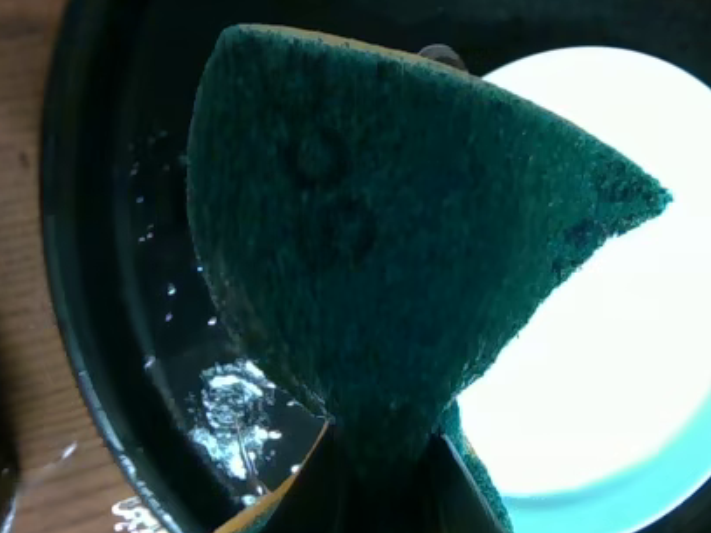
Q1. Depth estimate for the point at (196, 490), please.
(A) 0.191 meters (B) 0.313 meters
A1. (A)

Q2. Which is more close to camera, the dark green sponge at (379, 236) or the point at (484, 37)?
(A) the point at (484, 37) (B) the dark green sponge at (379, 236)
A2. (B)

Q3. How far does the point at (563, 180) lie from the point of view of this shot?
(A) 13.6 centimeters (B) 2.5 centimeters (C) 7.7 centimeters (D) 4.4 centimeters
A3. (C)

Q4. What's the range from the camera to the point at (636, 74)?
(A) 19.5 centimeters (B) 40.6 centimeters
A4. (A)

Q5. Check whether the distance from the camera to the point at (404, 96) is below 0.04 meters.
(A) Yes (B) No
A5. (B)

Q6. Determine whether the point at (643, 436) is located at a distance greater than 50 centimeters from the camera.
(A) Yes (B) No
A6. (B)

